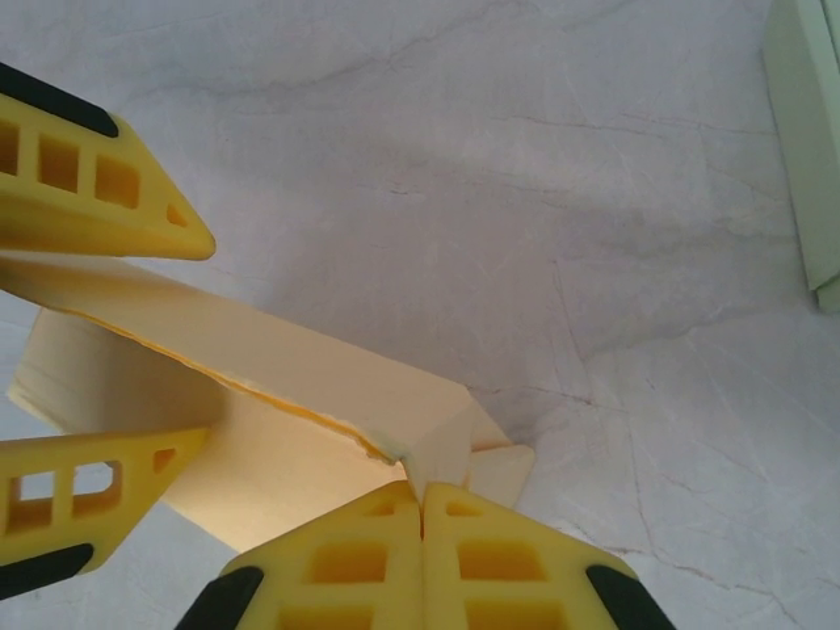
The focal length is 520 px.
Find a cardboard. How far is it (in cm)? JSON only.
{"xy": [319, 420], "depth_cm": 9.0}
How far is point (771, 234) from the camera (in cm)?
18.6
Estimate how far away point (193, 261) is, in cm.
28.2
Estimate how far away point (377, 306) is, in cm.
23.8
